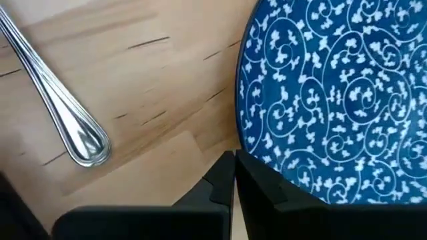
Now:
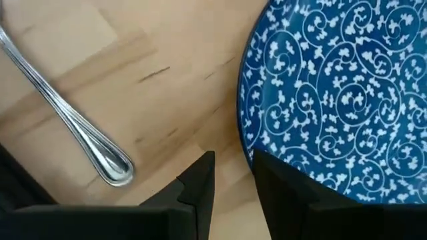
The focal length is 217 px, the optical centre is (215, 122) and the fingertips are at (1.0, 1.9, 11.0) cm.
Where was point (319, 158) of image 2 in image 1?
[326, 161]
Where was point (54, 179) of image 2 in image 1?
[7, 149]
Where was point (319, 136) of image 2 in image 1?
[326, 136]
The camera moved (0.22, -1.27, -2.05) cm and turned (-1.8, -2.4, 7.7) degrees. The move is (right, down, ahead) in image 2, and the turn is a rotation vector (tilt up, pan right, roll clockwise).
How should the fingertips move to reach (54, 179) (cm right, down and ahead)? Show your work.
Same point in image 1: (7, 149)
Lens distortion: small
With the camera's turn undone = (7, 149) rotated by (1.8, 2.4, -7.7) degrees = (29, 167)
Disparity in x = 29 - 54 = -25 px
Pixels from centre = 29 - 215 = -186 px
Depth = (focal length * move right - pixels from centre * move ahead) / disparity = (217 * 0.22 - (-186) * (-2.05)) / (-25) = (47.74 - 381.3) / (-25) = -333.56 / (-25) = 13.3 cm
Right of the camera ≈ -10.0 cm
Down from the camera ≈ 3.6 cm
From the fingertips = (right, down, depth) - fingertips = (-10.0, 3.6, 13.3) - (1.0, 1.9, 11.0) = (-11.0, 1.7, 2.3) cm
Between the fingers? no
